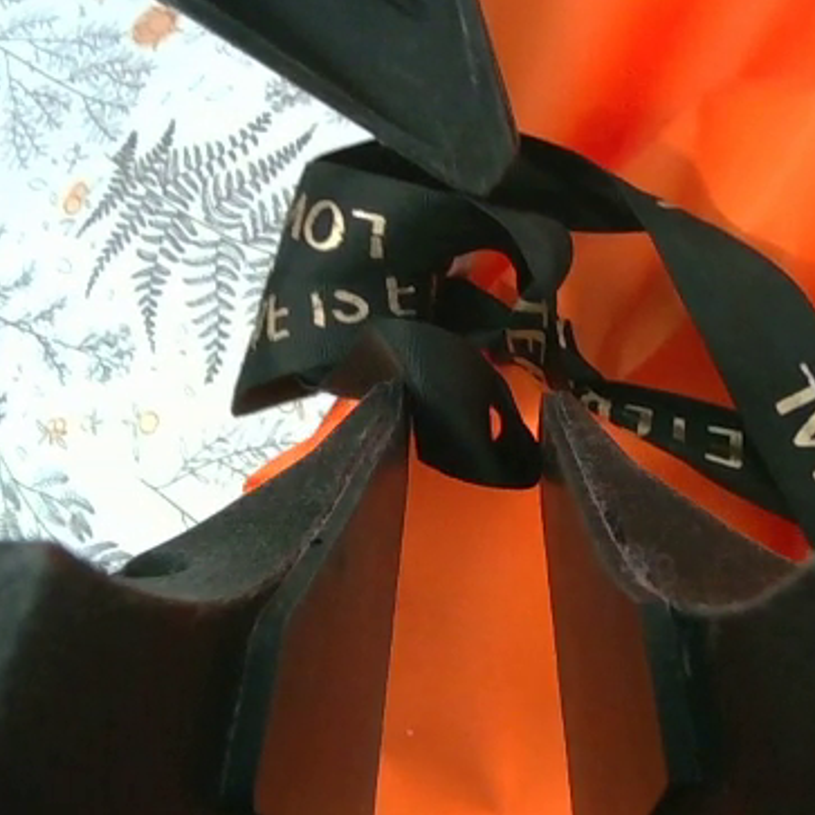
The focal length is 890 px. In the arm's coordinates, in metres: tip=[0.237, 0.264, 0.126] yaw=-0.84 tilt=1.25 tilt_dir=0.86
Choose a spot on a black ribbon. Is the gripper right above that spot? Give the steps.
Black ribbon: at (358, 266)
Going straight down, the gripper lands at: (470, 408)
Error right in the picture: about -0.031 m
Error up in the picture: about 0.036 m
Picture right, in the arm's axes = (cos(yaw), sin(yaw)) = (cos(-0.84), sin(-0.84)) = (0.667, -0.745)
Picture up, in the arm's axes = (-sin(yaw), cos(yaw)) = (0.745, 0.667)
Move = error right * picture right + error up * picture up = -0.031 * (0.667, -0.745) + 0.036 * (0.745, 0.667) = (0.006, 0.047) m
New position = tip + move = (0.237, 0.264) + (0.006, 0.047) = (0.243, 0.311) m
Length of the move = sqrt(0.006^2 + 0.047^2) = 0.047 m
Lined up (within 0.02 m)? 0.047 >= 0.02, so no
